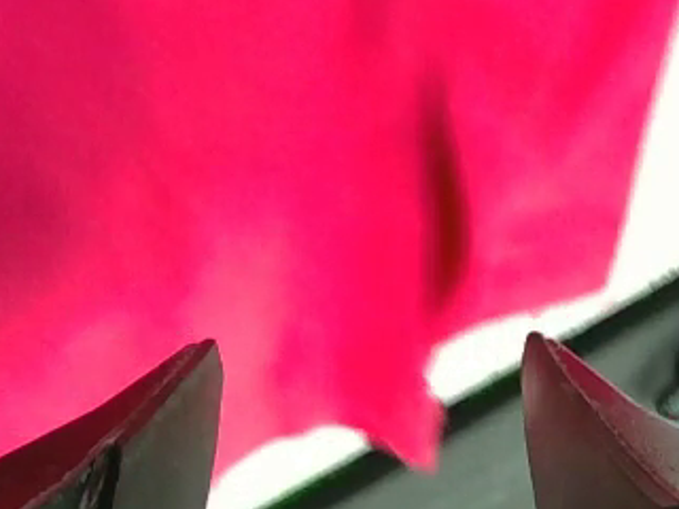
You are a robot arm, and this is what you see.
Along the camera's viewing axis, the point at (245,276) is 0.186 metres out.
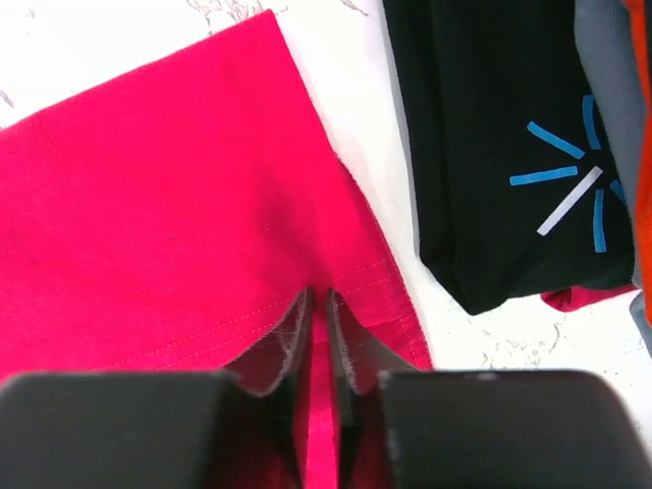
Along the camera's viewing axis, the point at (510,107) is 0.132 metres out.
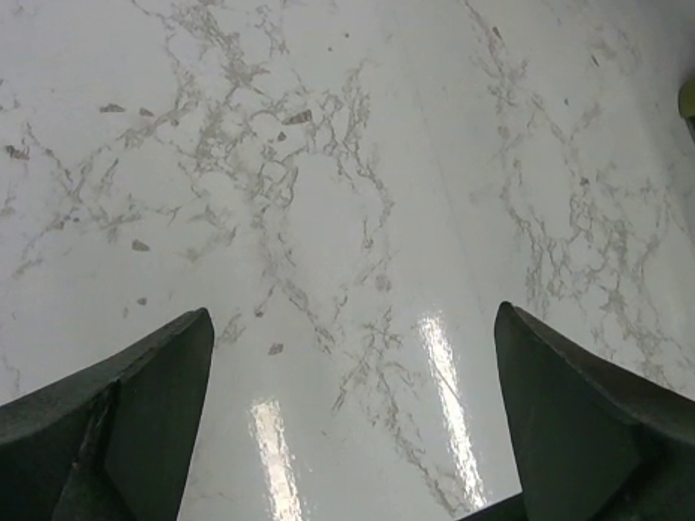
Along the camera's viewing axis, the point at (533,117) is 0.533 metres out.
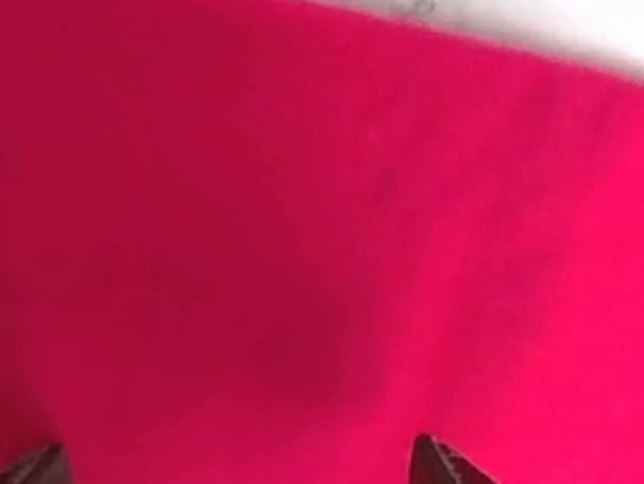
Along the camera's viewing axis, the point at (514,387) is 0.174 metres out.
